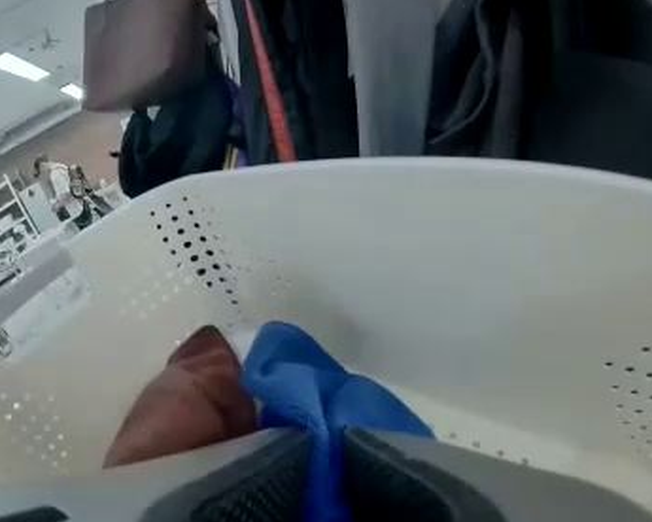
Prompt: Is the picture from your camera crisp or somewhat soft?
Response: The picture is somewhat soft, with little fine detail.

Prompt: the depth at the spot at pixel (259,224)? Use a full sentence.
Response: The distance from the camera to the spot at pixel (259,224) comes out to 0.158 meters.

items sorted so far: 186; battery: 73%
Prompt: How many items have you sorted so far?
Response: I have sorted 186 items so far.

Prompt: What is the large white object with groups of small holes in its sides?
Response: It is a plastic laundry basket.

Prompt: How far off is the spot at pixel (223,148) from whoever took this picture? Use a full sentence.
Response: From where the picture was taken, the spot at pixel (223,148) is about 0.544 meters away.

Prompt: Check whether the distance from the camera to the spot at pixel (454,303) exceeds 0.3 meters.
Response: No.

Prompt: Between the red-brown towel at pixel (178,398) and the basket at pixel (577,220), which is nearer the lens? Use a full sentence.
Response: Of the two, the basket at pixel (577,220) and the red-brown towel at pixel (178,398), the one nearest the camera is the basket.

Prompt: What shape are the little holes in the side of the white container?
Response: The little holes are round.

